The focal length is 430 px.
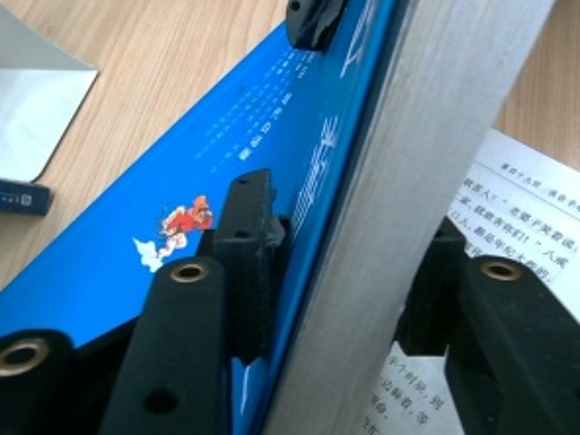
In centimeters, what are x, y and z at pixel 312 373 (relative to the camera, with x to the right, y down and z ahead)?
(0.4, 3.0, 8.1)

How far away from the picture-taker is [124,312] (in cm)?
15.7

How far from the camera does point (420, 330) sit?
0.281 feet

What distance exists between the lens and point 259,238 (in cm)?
8.1

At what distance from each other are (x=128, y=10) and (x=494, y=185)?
0.869 ft

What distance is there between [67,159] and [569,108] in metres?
0.253

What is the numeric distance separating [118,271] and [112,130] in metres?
0.111

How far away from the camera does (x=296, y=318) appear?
81 millimetres

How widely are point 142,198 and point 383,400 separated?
4.73 inches

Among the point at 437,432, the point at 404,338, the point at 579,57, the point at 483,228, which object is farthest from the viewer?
the point at 579,57

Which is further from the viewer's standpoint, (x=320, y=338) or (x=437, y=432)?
(x=437, y=432)

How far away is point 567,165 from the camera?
159 mm

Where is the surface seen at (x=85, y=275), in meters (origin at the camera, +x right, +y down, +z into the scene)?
(-0.083, 0.023, 0.172)

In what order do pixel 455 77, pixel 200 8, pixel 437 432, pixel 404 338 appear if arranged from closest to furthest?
1. pixel 455 77
2. pixel 404 338
3. pixel 437 432
4. pixel 200 8

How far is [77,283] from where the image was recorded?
0.563ft

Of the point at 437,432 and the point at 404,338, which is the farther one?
the point at 437,432

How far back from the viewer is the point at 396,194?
0.236 feet

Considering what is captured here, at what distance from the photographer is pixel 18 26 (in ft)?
0.823

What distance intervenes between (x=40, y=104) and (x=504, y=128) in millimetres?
271

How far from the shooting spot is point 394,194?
2.83 inches

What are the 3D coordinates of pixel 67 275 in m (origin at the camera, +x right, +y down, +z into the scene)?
(-0.092, 0.024, 0.175)

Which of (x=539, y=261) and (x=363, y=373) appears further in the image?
(x=539, y=261)

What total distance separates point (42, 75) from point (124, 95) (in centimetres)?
7.9
